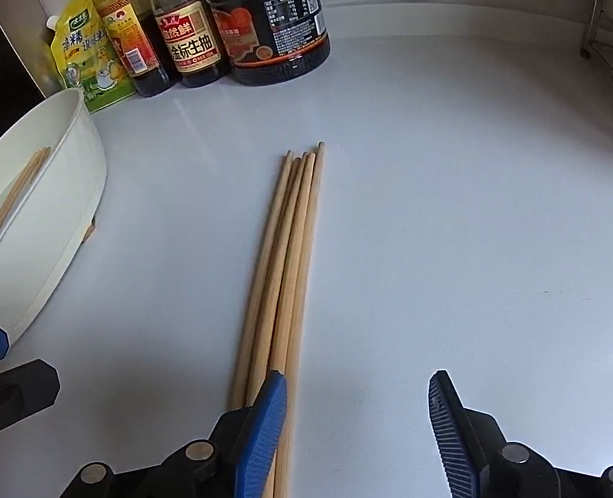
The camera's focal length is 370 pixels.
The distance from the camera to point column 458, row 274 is 0.18 meters.
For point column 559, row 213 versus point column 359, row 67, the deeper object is point column 359, row 67.
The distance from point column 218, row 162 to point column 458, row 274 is 0.19 meters.
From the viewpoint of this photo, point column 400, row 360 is 0.16 meters away.
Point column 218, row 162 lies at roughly 0.27 meters from the camera.
